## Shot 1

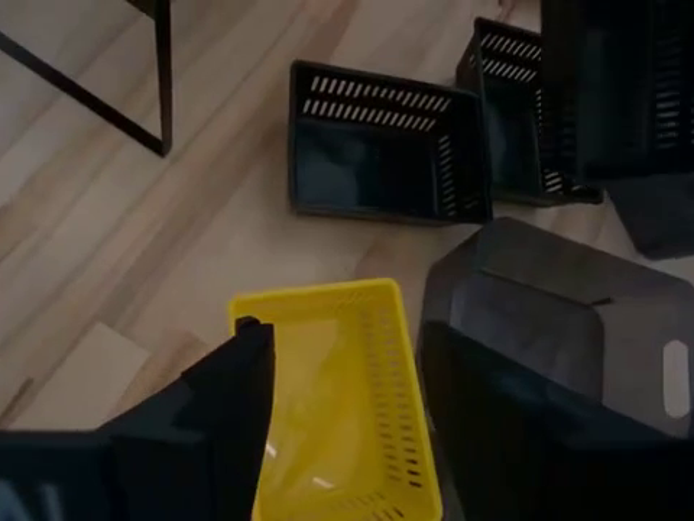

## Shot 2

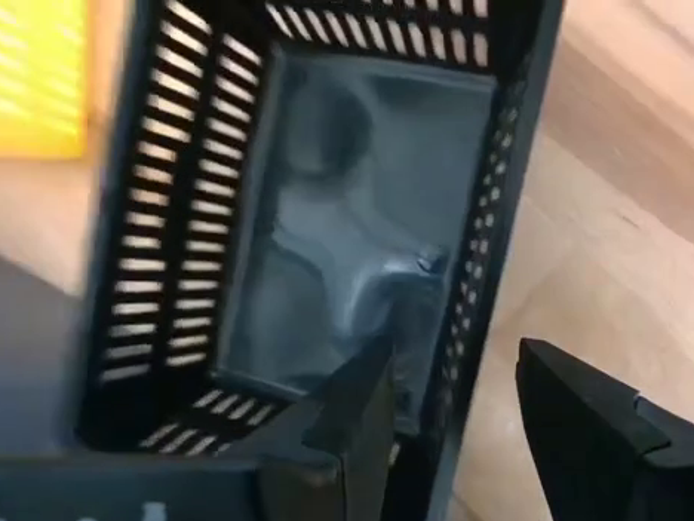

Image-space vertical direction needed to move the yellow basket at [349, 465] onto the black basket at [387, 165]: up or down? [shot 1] up
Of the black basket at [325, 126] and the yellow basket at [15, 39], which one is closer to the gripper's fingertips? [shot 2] black basket
